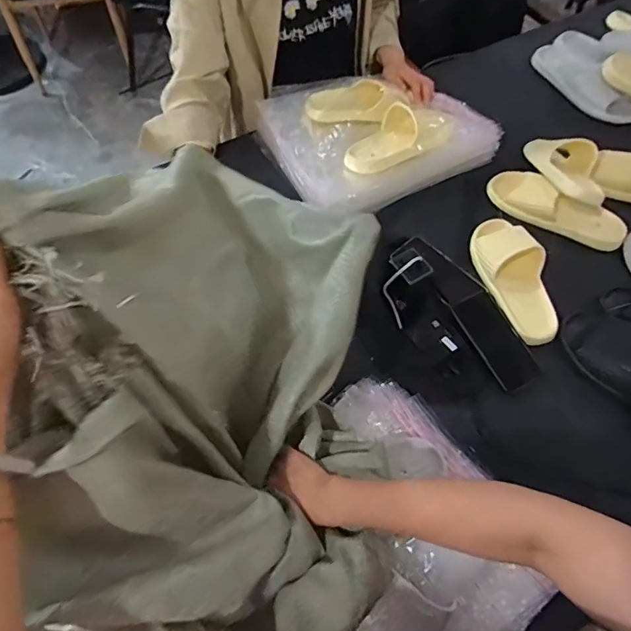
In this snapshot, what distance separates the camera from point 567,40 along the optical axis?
4.018 feet

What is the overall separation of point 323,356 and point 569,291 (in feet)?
1.770

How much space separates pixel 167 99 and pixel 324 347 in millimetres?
681

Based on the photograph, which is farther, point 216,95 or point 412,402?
point 216,95

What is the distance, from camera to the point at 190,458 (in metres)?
0.451

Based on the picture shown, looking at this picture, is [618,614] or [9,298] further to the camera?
[618,614]

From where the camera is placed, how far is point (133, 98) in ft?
7.527

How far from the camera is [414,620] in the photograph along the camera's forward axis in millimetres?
552

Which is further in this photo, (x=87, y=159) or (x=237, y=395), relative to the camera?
(x=87, y=159)

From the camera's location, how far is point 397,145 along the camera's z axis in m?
0.937

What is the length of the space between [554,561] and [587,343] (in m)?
0.520

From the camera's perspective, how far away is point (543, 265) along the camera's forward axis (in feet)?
2.785

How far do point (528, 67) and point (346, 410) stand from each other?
101.3 centimetres

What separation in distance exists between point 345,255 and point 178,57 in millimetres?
659

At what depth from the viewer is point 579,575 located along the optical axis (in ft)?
1.180

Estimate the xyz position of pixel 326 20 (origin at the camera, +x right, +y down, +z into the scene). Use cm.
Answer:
(2.2, -62.2, 103.4)

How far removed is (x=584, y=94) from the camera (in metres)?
1.097

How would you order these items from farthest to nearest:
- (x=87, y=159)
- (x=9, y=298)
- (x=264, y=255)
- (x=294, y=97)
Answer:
(x=87, y=159), (x=294, y=97), (x=264, y=255), (x=9, y=298)

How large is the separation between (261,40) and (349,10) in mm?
201

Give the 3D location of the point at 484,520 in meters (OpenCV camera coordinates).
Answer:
(0.148, 0.180, 0.431)

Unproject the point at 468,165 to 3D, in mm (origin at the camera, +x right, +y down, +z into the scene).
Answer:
(307, -301, 990)

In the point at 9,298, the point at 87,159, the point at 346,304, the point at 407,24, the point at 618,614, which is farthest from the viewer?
the point at 87,159

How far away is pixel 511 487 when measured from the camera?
43.1 centimetres
